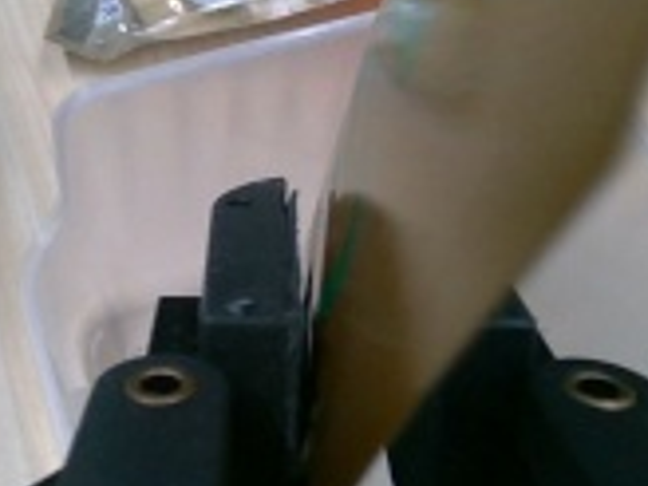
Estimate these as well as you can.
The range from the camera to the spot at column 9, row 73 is 11.8in.
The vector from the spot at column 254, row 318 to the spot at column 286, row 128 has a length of 6.3in.
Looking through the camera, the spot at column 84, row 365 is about 9.9in away.
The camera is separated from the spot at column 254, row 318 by 3.0in.
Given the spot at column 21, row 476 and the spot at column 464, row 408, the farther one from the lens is the spot at column 21, row 476.
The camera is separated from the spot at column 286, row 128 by 9.1in.
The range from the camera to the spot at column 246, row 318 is 3.0in.
